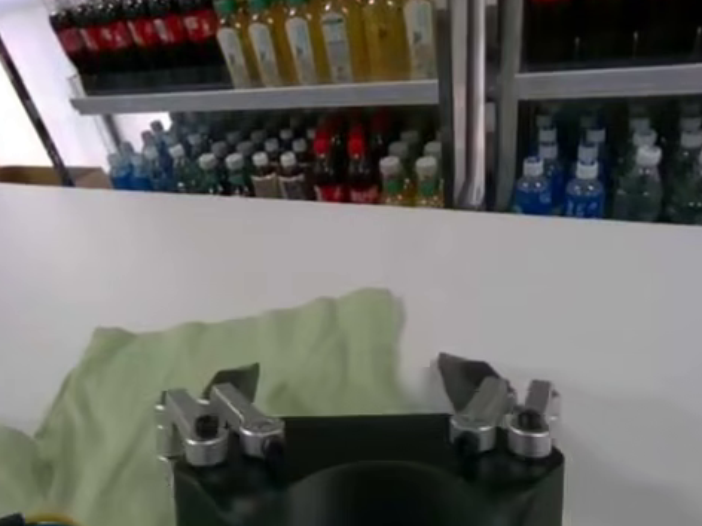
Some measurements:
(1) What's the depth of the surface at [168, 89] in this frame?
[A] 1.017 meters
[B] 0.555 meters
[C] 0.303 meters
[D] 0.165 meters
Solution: [A] 1.017 meters
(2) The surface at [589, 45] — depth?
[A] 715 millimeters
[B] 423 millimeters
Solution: [A] 715 millimeters
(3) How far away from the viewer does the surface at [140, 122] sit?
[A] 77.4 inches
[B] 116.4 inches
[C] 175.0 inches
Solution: [A] 77.4 inches
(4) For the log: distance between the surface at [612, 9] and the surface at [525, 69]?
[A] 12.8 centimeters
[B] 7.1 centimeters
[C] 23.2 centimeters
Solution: [A] 12.8 centimeters
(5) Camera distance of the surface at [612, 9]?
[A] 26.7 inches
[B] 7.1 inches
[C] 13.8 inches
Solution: [A] 26.7 inches
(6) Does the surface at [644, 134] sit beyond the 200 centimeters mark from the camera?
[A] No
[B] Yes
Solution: [A] No
